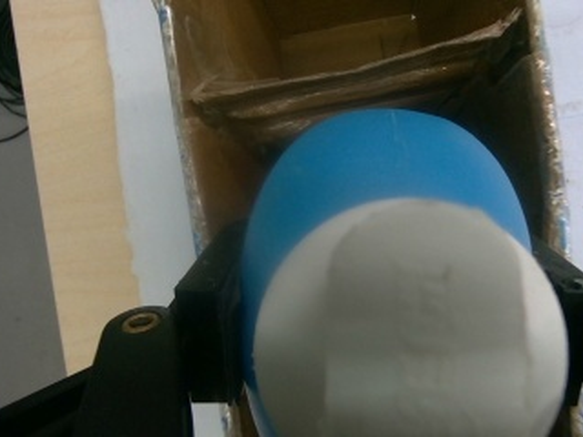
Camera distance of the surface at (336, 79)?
12.7 centimetres
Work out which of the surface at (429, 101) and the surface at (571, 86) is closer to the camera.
the surface at (429, 101)
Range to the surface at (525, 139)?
10.8 centimetres
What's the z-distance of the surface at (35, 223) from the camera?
110.9 centimetres
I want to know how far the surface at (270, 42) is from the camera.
24.8 centimetres
